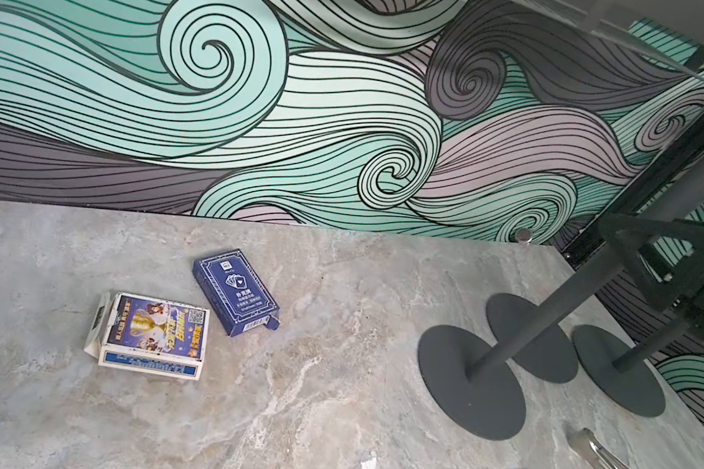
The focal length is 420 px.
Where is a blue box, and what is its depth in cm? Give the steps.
Position in the image: (241, 300)
Edge pixels: (216, 255), (256, 326)
Size in pixels = sqrt((256 - 216)^2 + (326 - 255)^2) = 81 px
Actual size: about 9.2 cm
Depth = focal length * actual size / size in pixels = 420 * 9.2 / 81 = 47.7 cm
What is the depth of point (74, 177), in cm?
49.6
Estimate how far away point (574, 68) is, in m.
0.56
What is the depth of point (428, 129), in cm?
57.5
